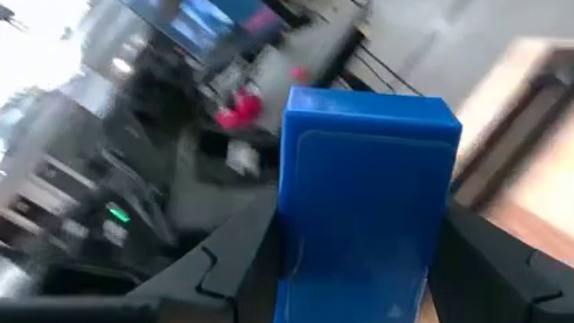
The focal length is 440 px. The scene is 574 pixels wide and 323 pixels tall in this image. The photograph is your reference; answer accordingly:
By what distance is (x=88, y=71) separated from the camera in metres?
4.152

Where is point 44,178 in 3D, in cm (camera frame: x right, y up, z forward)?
(-227.9, -15.4, 428.5)

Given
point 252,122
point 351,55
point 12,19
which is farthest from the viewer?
point 12,19

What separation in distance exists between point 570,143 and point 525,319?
52.2 centimetres

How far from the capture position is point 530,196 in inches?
19.32

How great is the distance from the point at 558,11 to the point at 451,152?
260.0 cm

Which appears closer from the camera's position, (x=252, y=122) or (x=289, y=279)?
(x=289, y=279)

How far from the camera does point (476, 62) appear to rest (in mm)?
2451

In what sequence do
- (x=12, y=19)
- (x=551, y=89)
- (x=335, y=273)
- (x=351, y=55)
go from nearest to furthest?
1. (x=335, y=273)
2. (x=551, y=89)
3. (x=351, y=55)
4. (x=12, y=19)

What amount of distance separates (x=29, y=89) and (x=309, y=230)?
4.636 metres

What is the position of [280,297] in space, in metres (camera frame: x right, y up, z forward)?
(-0.001, -0.031, 0.104)

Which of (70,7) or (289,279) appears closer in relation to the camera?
(289,279)

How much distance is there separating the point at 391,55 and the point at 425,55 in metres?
0.426

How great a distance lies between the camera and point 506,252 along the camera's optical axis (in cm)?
7.2

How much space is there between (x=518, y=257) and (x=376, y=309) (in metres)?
0.042

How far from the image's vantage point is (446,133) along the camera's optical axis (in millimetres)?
83

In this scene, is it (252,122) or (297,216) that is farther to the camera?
(252,122)

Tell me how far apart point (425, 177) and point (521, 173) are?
0.502m

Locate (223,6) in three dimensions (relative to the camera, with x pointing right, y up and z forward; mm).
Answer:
(-117, 289, 815)

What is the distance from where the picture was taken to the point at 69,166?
4344 mm

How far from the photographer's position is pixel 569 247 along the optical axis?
0.421 m

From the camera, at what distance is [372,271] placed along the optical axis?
9.9 cm

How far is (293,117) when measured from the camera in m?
0.086
